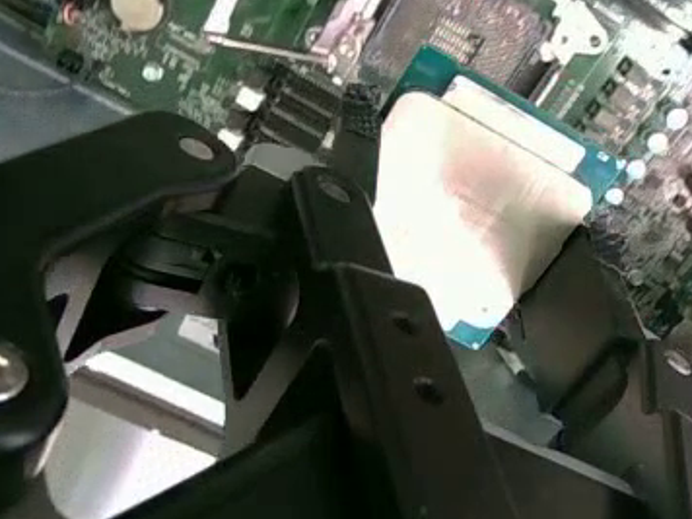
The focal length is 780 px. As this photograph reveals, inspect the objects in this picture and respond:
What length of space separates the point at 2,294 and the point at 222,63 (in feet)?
0.84

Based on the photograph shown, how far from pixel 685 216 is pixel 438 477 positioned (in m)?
0.30

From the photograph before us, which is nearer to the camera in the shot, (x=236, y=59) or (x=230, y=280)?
(x=230, y=280)

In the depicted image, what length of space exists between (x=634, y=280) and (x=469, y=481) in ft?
0.99

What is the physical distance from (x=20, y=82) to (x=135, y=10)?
51 mm

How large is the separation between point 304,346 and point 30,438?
0.114 ft

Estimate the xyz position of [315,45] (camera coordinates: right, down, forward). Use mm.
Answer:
(-11, -82, 296)

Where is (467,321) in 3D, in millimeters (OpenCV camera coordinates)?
(25, 13, 160)

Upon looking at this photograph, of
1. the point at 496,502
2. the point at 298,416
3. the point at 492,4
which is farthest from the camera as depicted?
the point at 492,4

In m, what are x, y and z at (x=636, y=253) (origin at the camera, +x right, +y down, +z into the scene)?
(0.131, -0.003, 0.339)

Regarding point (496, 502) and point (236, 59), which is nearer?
point (496, 502)

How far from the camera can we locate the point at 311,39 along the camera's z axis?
30.5 centimetres

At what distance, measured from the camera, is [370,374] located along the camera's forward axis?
0.08m

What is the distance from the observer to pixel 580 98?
0.31 m

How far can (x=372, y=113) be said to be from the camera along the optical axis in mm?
141

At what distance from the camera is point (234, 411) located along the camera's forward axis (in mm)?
104

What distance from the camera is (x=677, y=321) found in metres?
0.34

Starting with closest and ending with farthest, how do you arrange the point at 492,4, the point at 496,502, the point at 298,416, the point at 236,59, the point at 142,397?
the point at 496,502 < the point at 298,416 < the point at 142,397 < the point at 492,4 < the point at 236,59

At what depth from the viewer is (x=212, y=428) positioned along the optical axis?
21.4cm

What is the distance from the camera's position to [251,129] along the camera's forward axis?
1.038ft

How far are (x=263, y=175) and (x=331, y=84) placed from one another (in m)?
0.21

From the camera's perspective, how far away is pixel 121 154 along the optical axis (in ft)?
0.33
